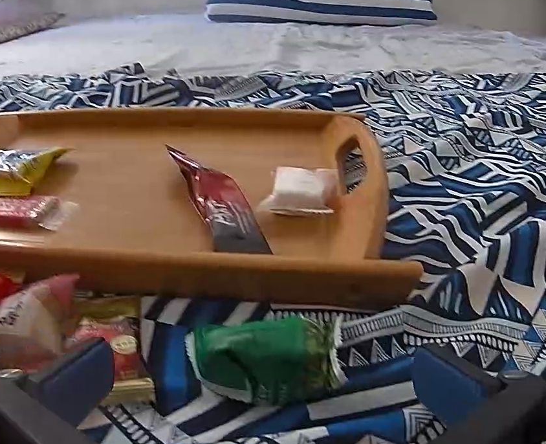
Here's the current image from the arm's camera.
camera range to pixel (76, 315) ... 21 cm
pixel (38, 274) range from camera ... 23 cm
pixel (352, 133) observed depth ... 36 cm
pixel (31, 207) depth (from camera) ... 29 cm
